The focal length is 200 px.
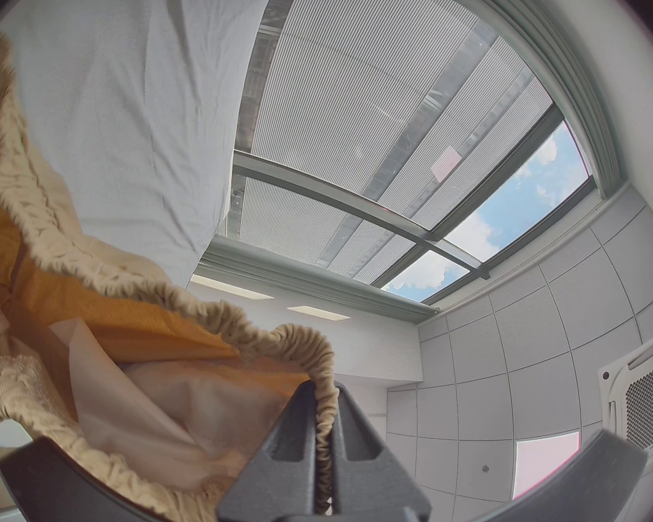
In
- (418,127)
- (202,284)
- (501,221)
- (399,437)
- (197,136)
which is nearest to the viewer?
(197,136)

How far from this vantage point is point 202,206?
90.7cm

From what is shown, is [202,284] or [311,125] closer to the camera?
[311,125]

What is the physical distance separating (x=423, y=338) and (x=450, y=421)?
3.640 ft

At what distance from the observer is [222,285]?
6.267ft

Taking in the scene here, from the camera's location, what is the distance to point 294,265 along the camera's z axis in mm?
1820

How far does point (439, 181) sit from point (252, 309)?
195.7 centimetres

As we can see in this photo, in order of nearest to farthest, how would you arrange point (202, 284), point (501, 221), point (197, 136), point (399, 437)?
point (197, 136)
point (501, 221)
point (202, 284)
point (399, 437)

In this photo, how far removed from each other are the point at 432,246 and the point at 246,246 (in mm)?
1592

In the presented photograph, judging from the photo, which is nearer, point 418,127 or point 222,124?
point 222,124

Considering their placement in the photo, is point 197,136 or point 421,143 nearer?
point 197,136

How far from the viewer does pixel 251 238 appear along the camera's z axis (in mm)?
1715

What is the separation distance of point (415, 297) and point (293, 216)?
1900mm

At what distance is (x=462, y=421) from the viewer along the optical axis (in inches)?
58.11

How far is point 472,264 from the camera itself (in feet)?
5.858

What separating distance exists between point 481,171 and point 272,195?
1.500 meters

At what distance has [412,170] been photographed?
4.135 feet

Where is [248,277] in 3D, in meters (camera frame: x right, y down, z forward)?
(-0.784, 0.164, 1.962)

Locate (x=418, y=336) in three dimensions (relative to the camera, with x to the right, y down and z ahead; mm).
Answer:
(1287, 1021, 2566)

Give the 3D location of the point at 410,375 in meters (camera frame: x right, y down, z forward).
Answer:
(1.062, 1.407, 2.196)

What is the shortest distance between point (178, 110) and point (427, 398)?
3.132m

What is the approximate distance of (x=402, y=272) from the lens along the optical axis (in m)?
2.121

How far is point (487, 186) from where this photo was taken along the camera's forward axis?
1.212 m
